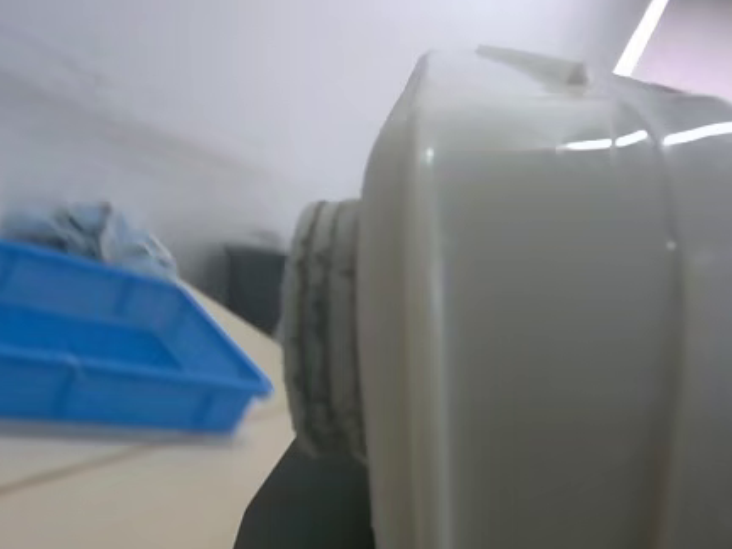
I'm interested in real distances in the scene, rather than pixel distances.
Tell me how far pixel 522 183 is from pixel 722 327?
0.019 metres

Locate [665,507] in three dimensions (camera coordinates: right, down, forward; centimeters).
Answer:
(2.4, 1.9, 5.1)

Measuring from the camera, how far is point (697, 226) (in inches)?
2.00

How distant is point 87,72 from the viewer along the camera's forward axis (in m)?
0.801

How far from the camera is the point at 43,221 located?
0.830 m

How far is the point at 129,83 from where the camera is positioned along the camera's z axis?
33.07 inches

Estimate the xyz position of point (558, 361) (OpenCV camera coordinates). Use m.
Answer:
(0.015, 0.007, 0.050)

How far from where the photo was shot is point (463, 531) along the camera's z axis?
5.2cm

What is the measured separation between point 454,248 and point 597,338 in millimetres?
13

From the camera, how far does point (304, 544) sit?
61mm

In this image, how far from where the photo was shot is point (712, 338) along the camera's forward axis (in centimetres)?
4.9

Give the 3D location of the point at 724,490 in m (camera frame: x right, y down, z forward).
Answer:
(0.029, 0.017, 0.051)

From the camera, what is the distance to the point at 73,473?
41.5 cm

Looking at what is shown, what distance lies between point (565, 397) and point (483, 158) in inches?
0.79

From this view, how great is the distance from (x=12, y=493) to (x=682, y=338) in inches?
16.17

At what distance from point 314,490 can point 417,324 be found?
0.025 meters

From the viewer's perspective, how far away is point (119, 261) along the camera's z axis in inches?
32.27

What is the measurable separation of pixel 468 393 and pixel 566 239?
1.4cm
